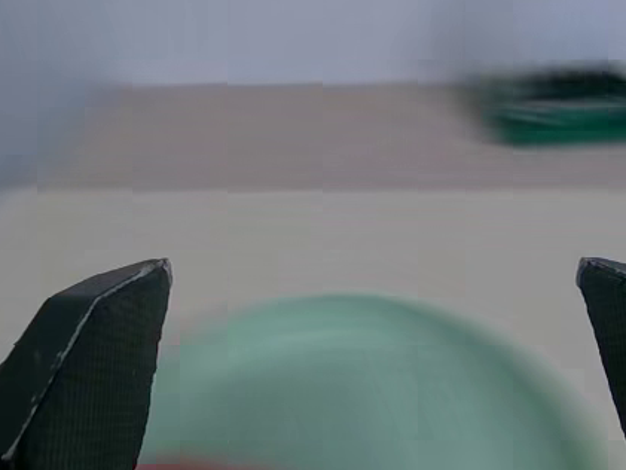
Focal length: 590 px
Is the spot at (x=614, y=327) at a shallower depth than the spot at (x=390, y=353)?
yes
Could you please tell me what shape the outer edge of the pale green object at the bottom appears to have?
Its outer edge appears rounded.
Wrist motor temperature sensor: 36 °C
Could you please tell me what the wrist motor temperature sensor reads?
The wrist motor temperature sensor reads 36 °C.
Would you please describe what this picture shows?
A blurry view between two dark gripper fingers shows a pale green, plate-like object on a light surface, with a bit of red at the bottom edge and a dark and green object in the background at the upper right.
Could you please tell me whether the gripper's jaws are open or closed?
Open
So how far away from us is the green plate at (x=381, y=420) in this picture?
25.5 centimeters
